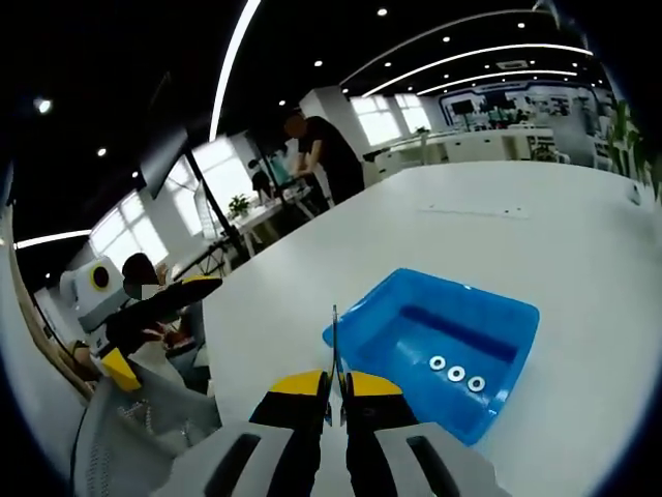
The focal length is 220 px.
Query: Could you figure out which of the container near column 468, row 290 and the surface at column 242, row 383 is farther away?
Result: The more distant is the surface at column 242, row 383.
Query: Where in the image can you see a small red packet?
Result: I don't see a small red packet.
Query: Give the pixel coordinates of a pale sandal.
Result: There isn't a pale sandal in this view.
